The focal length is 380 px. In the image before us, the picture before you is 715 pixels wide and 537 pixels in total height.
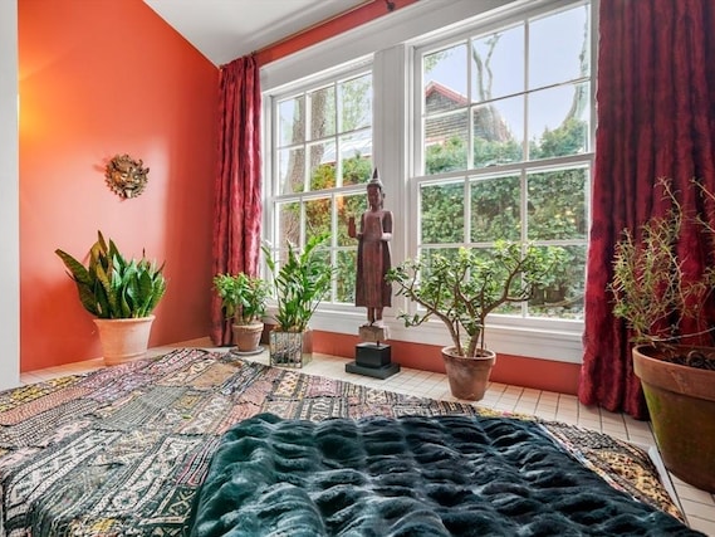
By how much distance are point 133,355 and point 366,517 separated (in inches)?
85.5

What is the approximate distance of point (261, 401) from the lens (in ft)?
4.79

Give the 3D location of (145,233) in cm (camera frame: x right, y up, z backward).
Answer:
(-162, 27, -283)

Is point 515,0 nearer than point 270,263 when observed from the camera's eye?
Yes

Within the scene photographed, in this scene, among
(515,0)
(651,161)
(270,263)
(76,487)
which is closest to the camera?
(76,487)

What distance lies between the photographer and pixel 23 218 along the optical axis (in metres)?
2.23

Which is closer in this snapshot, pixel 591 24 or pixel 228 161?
pixel 591 24

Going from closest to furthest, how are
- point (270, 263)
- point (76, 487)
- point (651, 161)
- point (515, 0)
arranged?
1. point (76, 487)
2. point (651, 161)
3. point (515, 0)
4. point (270, 263)

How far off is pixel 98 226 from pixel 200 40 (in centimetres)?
170

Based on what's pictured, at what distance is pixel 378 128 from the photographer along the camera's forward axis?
8.18 ft

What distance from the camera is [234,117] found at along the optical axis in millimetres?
3059

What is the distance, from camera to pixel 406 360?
7.78ft

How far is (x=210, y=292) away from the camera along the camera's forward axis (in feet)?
10.7

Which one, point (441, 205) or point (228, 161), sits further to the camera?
point (228, 161)

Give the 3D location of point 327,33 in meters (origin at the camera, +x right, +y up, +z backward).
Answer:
(-0.22, 1.66, -2.68)

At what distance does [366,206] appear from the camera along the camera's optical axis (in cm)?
270

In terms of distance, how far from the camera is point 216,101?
3298 mm

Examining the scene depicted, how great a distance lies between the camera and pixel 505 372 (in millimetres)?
2066

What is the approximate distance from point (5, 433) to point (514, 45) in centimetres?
281

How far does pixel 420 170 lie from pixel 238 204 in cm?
146

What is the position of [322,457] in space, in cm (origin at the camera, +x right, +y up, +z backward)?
(-9, -50, -100)

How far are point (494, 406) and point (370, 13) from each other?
245cm

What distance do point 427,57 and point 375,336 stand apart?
1.77m
